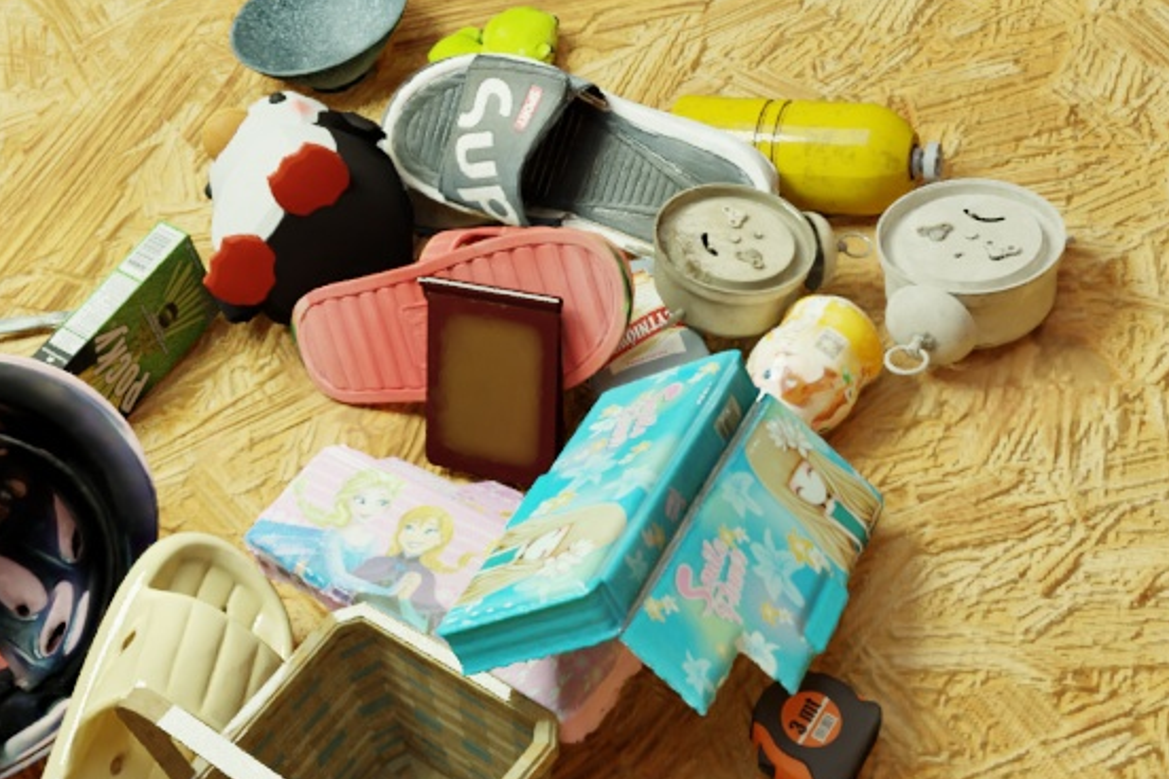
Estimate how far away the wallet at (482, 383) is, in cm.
111.6
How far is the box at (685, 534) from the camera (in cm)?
94.2
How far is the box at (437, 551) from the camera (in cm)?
103.0
